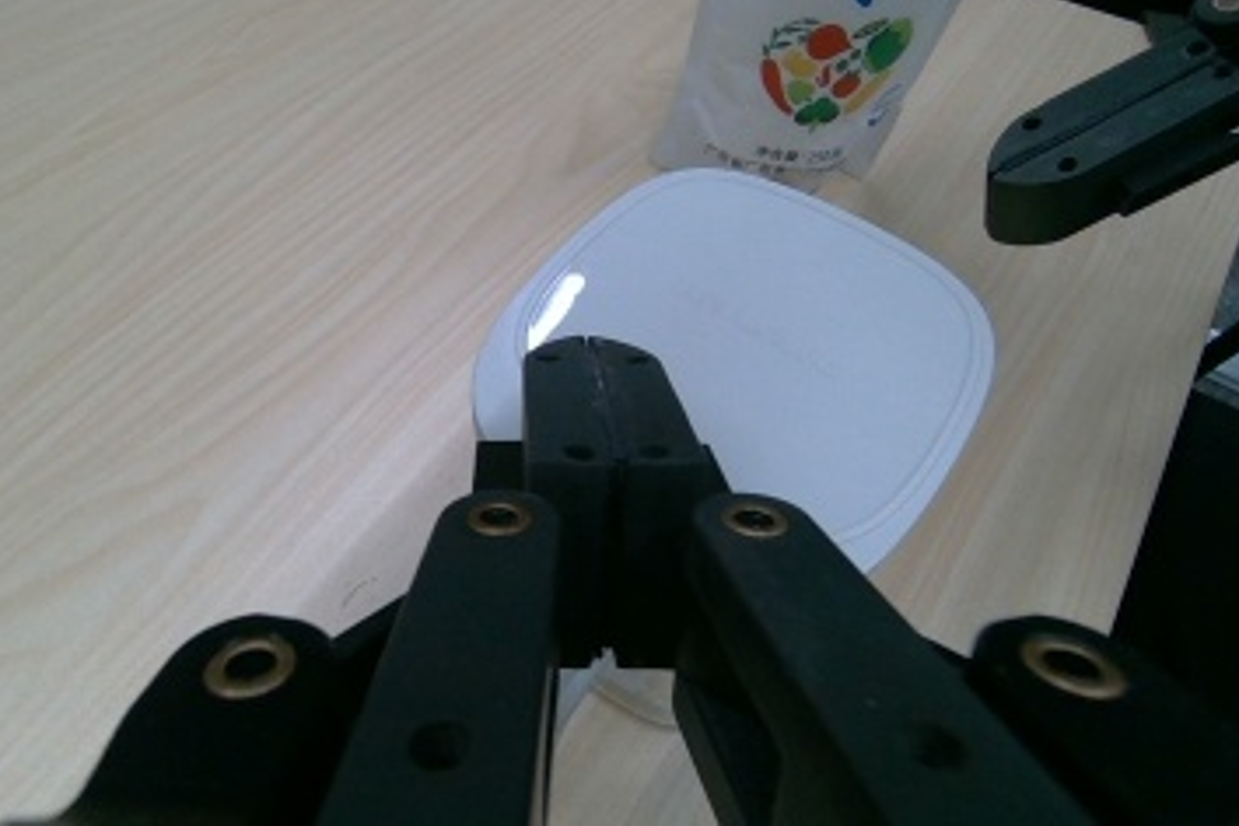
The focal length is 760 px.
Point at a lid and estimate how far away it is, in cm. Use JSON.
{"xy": [817, 334], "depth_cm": 11.8}
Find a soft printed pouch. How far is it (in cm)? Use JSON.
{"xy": [806, 61], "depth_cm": 26.4}
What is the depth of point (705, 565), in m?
0.072
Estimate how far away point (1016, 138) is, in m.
0.145
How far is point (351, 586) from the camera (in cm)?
22.1
